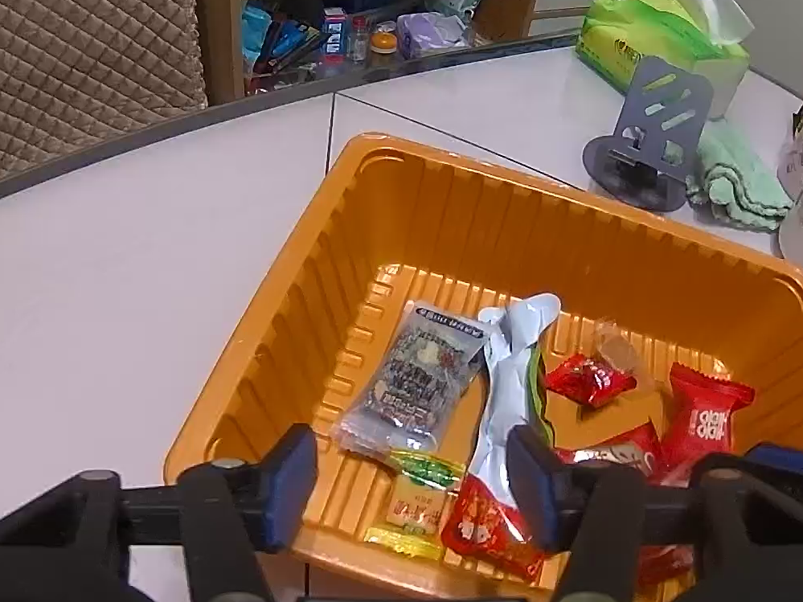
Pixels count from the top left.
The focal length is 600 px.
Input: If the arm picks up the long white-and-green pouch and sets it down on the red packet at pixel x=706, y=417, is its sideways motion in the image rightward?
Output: yes
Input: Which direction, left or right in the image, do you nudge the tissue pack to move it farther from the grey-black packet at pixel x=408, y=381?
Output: right
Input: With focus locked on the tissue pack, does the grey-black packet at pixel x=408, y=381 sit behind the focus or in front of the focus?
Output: in front of the focus
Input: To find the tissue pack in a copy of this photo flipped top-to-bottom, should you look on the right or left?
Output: right
